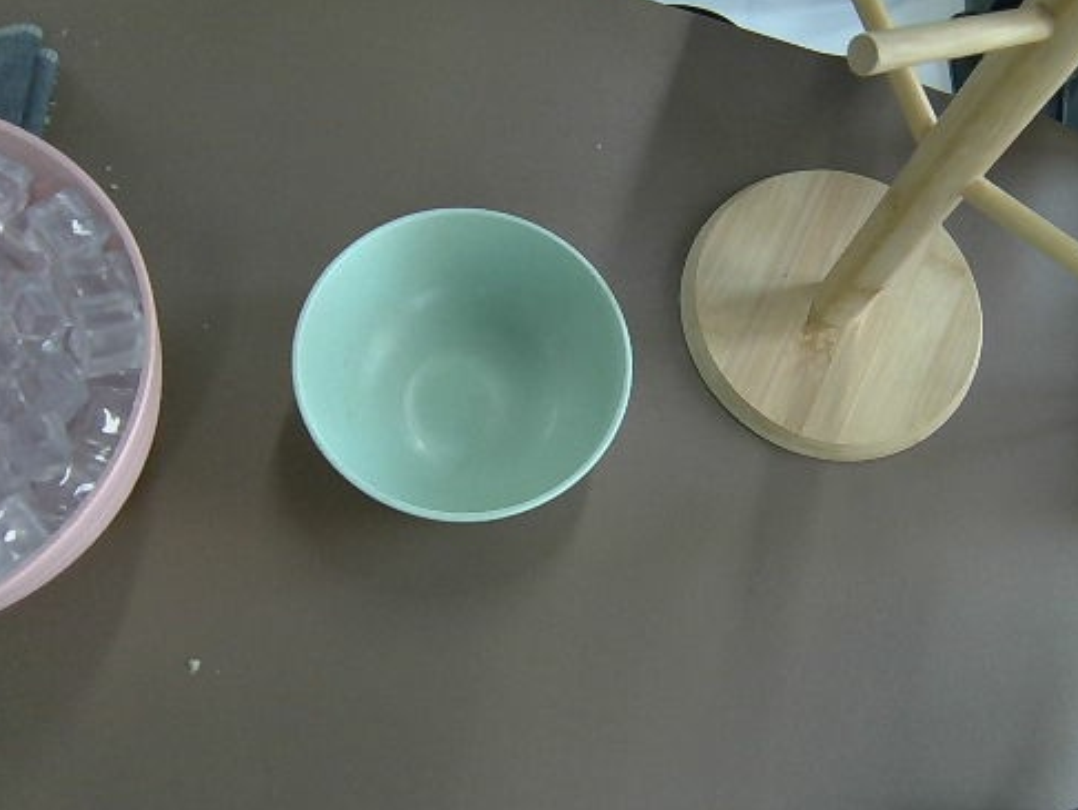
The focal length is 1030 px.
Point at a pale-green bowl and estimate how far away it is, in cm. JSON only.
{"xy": [462, 351], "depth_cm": 46.0}
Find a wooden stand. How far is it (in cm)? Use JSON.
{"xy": [832, 316], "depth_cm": 47.8}
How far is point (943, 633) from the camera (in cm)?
46.5
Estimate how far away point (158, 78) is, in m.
0.49
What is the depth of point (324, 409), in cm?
40.7
